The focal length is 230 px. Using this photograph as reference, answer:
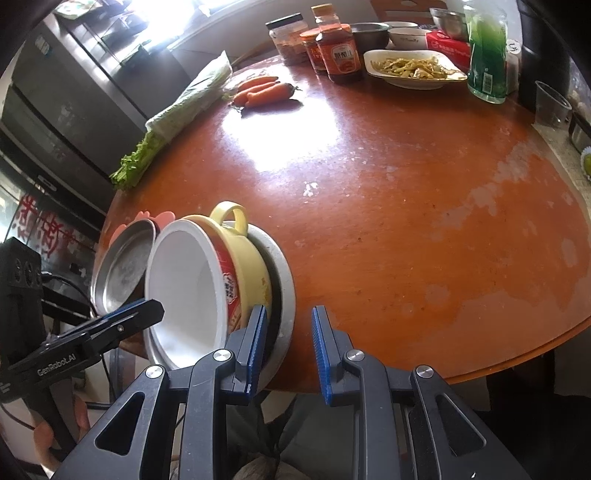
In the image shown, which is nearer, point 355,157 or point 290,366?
point 290,366

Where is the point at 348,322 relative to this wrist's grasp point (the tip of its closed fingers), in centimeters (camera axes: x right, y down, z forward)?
(4.0, 1.5, 2.8)

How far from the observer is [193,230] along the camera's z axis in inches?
5.00

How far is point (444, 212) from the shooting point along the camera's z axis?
0.161m

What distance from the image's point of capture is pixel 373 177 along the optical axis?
202mm

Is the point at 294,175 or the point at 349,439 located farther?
the point at 349,439

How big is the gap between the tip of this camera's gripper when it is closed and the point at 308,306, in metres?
0.046

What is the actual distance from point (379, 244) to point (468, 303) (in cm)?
8.7

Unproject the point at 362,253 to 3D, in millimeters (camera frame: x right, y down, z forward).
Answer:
(56, 1, 176)

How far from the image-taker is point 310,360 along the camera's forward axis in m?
0.154

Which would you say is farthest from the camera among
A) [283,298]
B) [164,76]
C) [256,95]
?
[164,76]

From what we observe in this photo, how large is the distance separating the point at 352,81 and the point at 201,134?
305mm

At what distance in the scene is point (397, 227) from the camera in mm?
173

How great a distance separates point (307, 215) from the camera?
0.689 feet

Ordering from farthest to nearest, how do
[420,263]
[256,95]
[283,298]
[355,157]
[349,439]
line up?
[256,95] > [349,439] > [355,157] > [420,263] > [283,298]

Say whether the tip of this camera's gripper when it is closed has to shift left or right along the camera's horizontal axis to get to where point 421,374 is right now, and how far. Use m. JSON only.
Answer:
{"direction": "right", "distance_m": 0.045}

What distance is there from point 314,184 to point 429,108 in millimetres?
203

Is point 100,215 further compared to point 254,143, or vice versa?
point 100,215

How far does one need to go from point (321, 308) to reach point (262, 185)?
0.582ft

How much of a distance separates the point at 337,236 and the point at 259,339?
12.2 centimetres

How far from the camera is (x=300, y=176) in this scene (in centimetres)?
23.6

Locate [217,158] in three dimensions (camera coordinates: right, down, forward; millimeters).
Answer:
(-114, -144, 317)

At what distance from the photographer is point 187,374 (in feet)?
0.223

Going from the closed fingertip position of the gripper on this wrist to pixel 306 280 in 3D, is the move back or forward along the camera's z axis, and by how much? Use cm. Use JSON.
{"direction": "forward", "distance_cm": 5.4}

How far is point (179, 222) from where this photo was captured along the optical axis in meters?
0.136

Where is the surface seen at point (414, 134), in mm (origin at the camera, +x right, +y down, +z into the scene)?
(140, -136, 208)

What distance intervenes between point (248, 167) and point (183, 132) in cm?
31.9
